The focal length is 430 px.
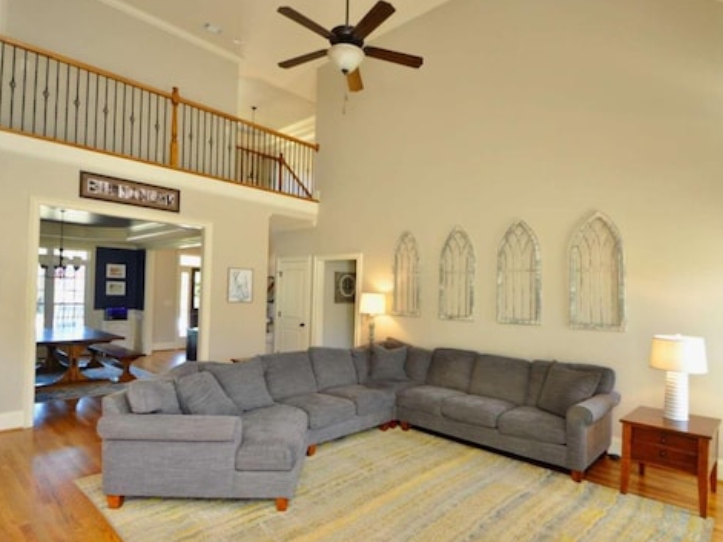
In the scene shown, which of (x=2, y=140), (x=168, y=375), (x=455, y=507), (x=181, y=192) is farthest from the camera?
(x=181, y=192)

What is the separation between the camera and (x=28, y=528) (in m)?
2.59

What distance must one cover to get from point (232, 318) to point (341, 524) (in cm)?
399

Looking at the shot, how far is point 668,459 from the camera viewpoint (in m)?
2.91

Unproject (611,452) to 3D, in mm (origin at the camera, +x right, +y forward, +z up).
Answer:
(2341, 3850, -1695)

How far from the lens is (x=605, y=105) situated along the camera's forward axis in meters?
4.12

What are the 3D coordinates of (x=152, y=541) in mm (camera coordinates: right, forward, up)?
(-1180, 2446, -1538)

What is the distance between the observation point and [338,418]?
13.1 feet

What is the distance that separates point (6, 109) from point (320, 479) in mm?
5606

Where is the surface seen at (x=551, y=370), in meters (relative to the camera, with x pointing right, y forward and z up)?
(1.81, 3.97, -0.95)

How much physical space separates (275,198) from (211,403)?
153 inches

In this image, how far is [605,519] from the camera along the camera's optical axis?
106 inches

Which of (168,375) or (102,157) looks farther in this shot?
(102,157)

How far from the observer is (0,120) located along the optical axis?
17.4ft

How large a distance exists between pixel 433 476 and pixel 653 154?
3.40 m

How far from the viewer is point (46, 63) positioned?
17.2 feet

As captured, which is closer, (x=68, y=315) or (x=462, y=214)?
(x=462, y=214)

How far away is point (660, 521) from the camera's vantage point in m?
2.68

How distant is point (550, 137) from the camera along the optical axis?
177 inches

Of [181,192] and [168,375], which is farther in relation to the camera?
[181,192]

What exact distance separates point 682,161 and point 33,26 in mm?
7216

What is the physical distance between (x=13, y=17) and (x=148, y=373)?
526 centimetres

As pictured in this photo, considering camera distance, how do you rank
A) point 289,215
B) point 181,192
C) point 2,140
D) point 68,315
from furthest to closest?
point 68,315 → point 289,215 → point 181,192 → point 2,140
